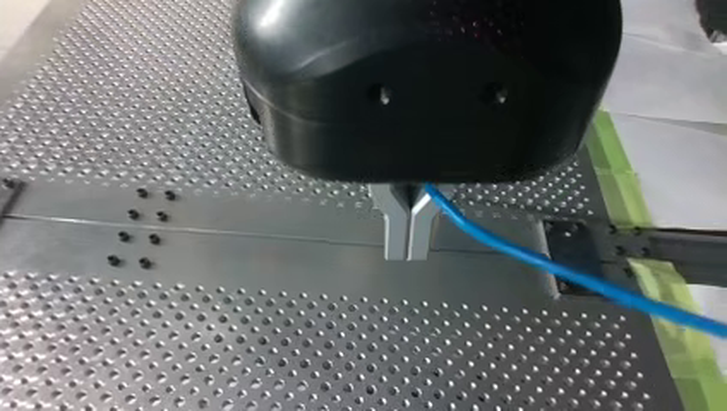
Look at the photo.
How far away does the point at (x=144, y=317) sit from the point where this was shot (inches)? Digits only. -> 18.9
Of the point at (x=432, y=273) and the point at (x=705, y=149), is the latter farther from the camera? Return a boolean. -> true
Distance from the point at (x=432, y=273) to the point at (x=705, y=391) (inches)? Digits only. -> 10.7
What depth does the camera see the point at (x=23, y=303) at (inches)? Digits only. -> 18.9
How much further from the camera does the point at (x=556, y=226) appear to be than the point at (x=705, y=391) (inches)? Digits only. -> 4.2
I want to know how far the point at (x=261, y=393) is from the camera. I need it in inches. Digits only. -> 17.6
